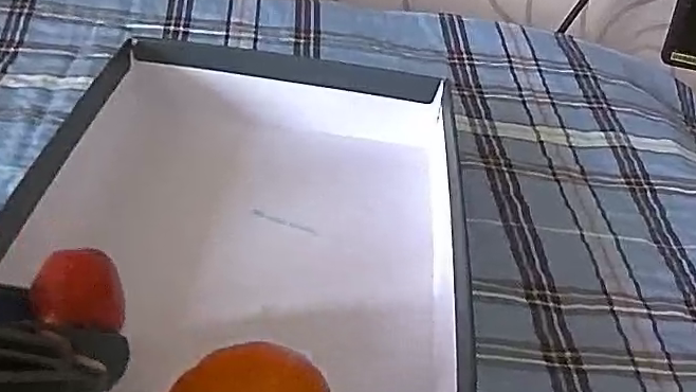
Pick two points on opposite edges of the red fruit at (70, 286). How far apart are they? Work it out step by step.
True span ~ 2.9 cm
Edge pixels: (32, 283), (123, 292)
Apparent span = sqrt((123 - 32)**2 + (292 - 283)**2) = 91 px
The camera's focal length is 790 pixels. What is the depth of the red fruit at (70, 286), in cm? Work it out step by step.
Depth = focal length * true span / apparent span = 790 * 2.9 / 91 = 25.2 cm
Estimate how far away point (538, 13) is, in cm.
64.4
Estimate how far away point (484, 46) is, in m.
0.500
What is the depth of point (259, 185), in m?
0.372
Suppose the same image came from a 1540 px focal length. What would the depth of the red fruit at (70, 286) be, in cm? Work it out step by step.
Depth = focal length * true span / apparent span = 1540 * 2.9 / 91 = 49.1 cm
